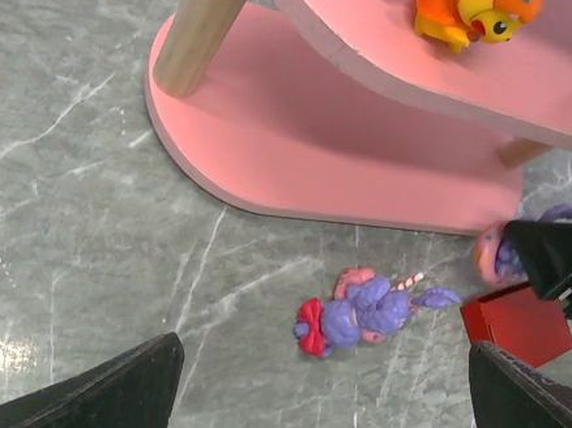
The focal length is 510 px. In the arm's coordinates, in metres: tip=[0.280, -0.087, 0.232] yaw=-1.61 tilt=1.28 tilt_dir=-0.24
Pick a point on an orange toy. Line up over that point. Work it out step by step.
Orange toy: at (482, 5)
Where the gripper would land: (141, 409)
Offset right in the image ≈ 0.061 m
Offset up in the image ≈ 0.153 m
Image right, in the arm's axes = (cos(yaw), sin(yaw)) = (cos(-1.61), sin(-1.61)) = (-0.039, -0.999)
Image up, in the arm's axes = (-sin(yaw), cos(yaw)) = (0.999, -0.039)
Move = offset right · image right + offset up · image up = 0.061 · (-0.039, -0.999) + 0.153 · (0.999, -0.039) = (0.150, -0.067) m
Target = tip + move = (0.280, -0.087) + (0.150, -0.067) = (0.430, -0.154) m
Length of the move = √(0.150² + (-0.067)²) = 0.164 m
Lined up already (within 0.02 m)? 0.164 ≥ 0.02, so no
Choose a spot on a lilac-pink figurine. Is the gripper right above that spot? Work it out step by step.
Lilac-pink figurine: at (368, 308)
Where the gripper would land: (141, 409)
Offset right in the image ≈ 0.123 m
Offset up in the image ≈ 0.071 m
Image right, in the arm's axes = (cos(yaw), sin(yaw)) = (cos(-1.61), sin(-1.61)) = (-0.039, -0.999)
Image up, in the arm's axes = (-sin(yaw), cos(yaw)) = (0.999, -0.039)
Move = offset right · image right + offset up · image up = 0.123 · (-0.039, -0.999) + 0.071 · (0.999, -0.039) = (0.066, -0.126) m
Target = tip + move = (0.280, -0.087) + (0.066, -0.126) = (0.346, -0.213) m
Length of the move = √(0.066² + (-0.126)²) = 0.142 m
Lined up (within 0.02 m)? 0.142 ≥ 0.02, so no
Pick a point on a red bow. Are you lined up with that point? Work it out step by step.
Red bow: at (314, 342)
Where the gripper would land: (141, 409)
Offset right in the image ≈ 0.111 m
Offset up in the image ≈ 0.055 m
Image right, in the arm's axes = (cos(yaw), sin(yaw)) = (cos(-1.61), sin(-1.61)) = (-0.039, -0.999)
Image up, in the arm's axes = (-sin(yaw), cos(yaw)) = (0.999, -0.039)
Move = offset right · image right + offset up · image up = 0.111 · (-0.039, -0.999) + 0.055 · (0.999, -0.039) = (0.051, -0.113) m
Target = tip + move = (0.280, -0.087) + (0.051, -0.113) = (0.331, -0.200) m
Length of the move = √(0.051² + (-0.113)²) = 0.124 m
Lined up (within 0.02 m)? 0.124 ≥ 0.02, so no
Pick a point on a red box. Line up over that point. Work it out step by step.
Red box: at (511, 319)
Where the gripper would land: (141, 409)
Offset right in the image ≈ 0.326 m
Offset up in the image ≈ 0.108 m
Image right, in the arm's axes = (cos(yaw), sin(yaw)) = (cos(-1.61), sin(-1.61)) = (-0.039, -0.999)
Image up, in the arm's axes = (-sin(yaw), cos(yaw)) = (0.999, -0.039)
Move = offset right · image right + offset up · image up = 0.326 · (-0.039, -0.999) + 0.108 · (0.999, -0.039) = (0.095, -0.330) m
Target = tip + move = (0.280, -0.087) + (0.095, -0.330) = (0.375, -0.417) m
Length of the move = √(0.095² + (-0.330)²) = 0.343 m
Lined up already (within 0.02 m)? 0.343 ≥ 0.02, so no
